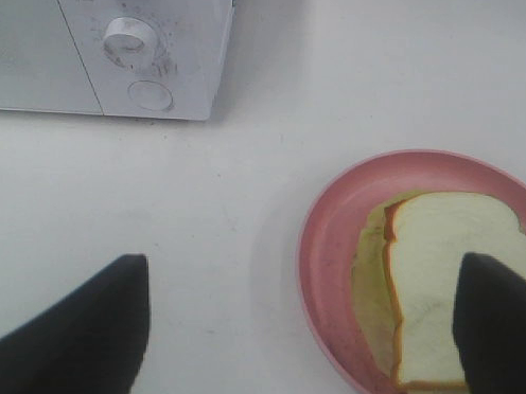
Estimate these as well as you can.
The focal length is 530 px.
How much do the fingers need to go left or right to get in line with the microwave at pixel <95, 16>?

Left by 141mm.

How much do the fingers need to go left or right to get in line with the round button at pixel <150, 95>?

Left by 121mm.

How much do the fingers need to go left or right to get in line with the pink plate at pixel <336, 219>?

Right by 31mm.

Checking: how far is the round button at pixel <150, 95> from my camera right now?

438mm.

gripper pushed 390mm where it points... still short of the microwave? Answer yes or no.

No.

